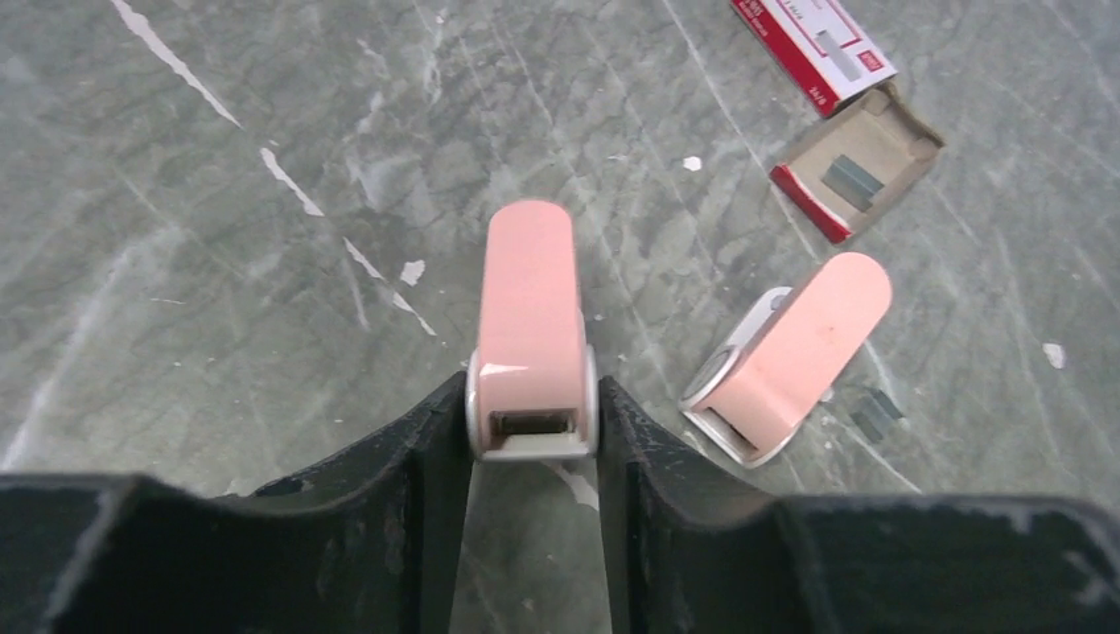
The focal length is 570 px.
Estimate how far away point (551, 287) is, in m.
0.126
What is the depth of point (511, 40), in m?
0.218
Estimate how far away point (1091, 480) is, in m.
0.202
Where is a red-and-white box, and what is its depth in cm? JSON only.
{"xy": [806, 29], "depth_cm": 23.6}
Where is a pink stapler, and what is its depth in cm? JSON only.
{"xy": [530, 370], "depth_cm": 11.4}
